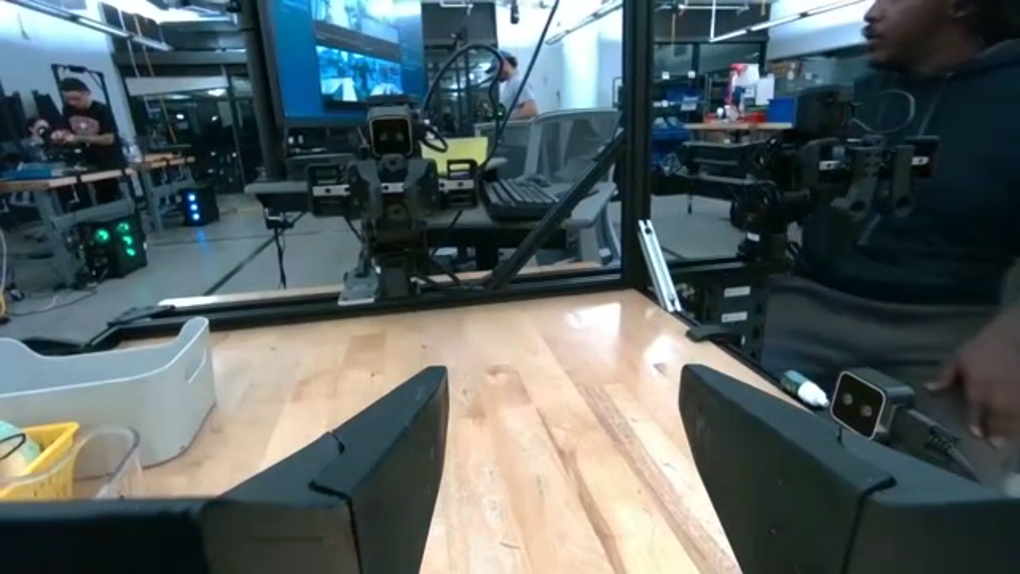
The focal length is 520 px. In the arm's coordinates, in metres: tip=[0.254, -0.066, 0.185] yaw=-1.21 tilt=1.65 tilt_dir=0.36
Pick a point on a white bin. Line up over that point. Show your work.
White bin: at (144, 389)
Spot straight below the gripper: below the image
Gap right in the image ≈ -0.300 m
Gap up in the image ≈ 0.254 m
Image right, in the arm's axes = (cos(yaw), sin(yaw)) = (cos(-1.21), sin(-1.21)) = (0.353, -0.936)
Image up, in the arm's axes = (-sin(yaw), cos(yaw)) = (0.936, 0.353)
Move = gap right · image right + gap up · image up = -0.300 · (0.353, -0.936) + 0.254 · (0.936, 0.353) = (0.132, 0.370) m
Target = tip + move = (0.254, -0.066) + (0.132, 0.370) = (0.386, 0.304) m
Length of the move = √(0.132² + 0.370²) = 0.393 m
Lined up already (within 0.02 m)? 0.393 ≥ 0.02, so no
